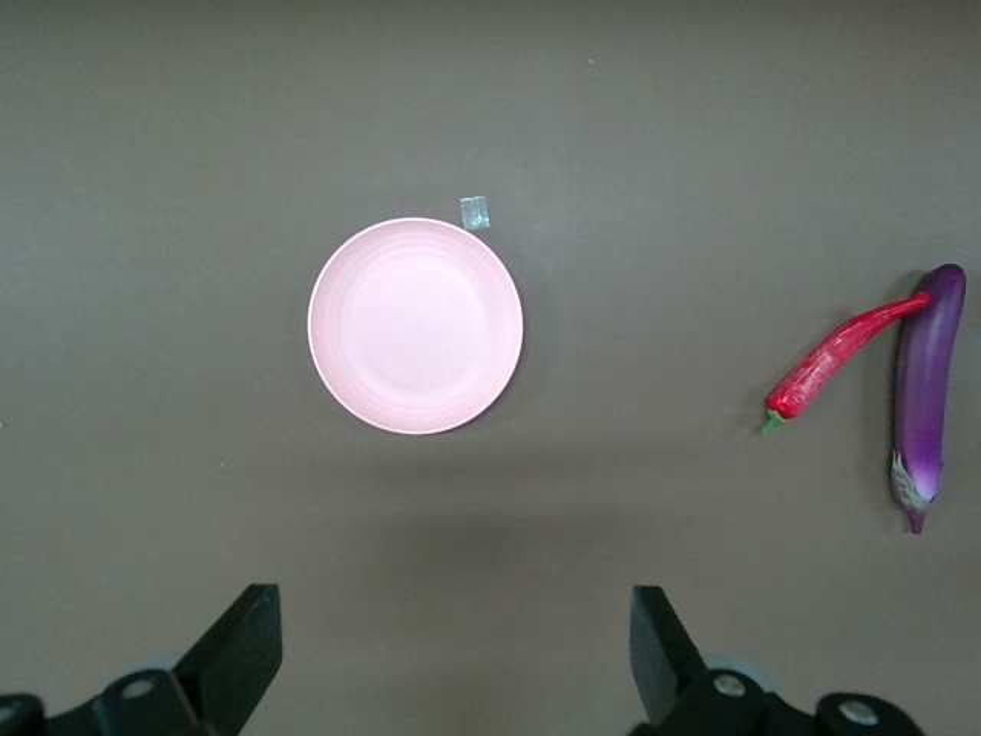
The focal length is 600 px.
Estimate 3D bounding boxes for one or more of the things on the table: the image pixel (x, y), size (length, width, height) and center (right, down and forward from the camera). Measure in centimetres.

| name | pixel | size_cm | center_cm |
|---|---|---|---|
| purple eggplant | [928, 336] | [23.9, 4.3, 3.2] | [39.4, 2.8, 53.9] |
| pink plate | [416, 327] | [19.1, 18.9, 2.5] | [-6.9, -3.9, 55.4] |

